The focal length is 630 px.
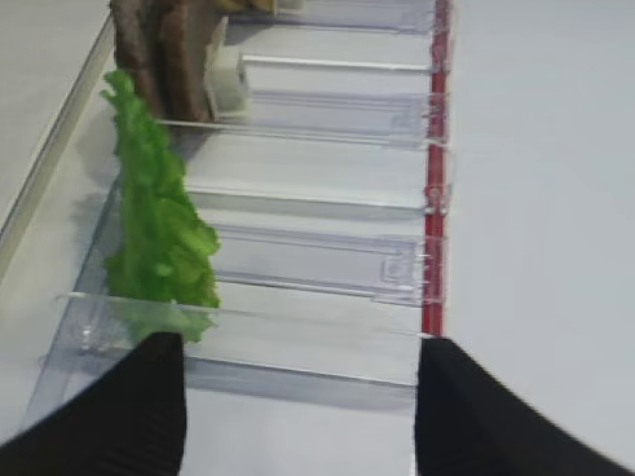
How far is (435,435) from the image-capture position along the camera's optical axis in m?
0.11

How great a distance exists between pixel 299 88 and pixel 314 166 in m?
0.07

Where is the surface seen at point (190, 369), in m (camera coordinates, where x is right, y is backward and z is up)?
(-0.062, -0.307, -0.064)

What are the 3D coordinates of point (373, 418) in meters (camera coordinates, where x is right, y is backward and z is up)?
(0.025, -0.290, -0.083)

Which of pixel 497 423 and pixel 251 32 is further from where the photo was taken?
pixel 251 32

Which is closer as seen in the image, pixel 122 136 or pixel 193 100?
pixel 122 136

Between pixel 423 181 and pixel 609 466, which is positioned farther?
pixel 423 181

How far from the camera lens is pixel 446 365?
0.10 m

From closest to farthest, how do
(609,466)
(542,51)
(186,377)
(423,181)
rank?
(609,466)
(186,377)
(423,181)
(542,51)

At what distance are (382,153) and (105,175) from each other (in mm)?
167

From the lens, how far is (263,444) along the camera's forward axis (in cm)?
28.5

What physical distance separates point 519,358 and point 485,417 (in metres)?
0.23

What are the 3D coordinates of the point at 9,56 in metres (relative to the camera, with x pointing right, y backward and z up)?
(-0.213, -0.438, 0.126)

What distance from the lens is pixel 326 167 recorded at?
1.231ft

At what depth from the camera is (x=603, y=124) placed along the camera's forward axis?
385 millimetres

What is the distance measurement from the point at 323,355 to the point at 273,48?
0.23 m

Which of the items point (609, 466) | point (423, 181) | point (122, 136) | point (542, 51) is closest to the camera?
point (609, 466)

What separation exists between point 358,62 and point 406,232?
14.1cm

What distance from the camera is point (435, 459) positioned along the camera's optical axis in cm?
10.8

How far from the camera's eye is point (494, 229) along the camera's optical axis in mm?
345

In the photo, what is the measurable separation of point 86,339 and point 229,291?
2.95 inches

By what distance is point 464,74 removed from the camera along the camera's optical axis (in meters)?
0.42

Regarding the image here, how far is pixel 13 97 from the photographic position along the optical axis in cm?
41.5
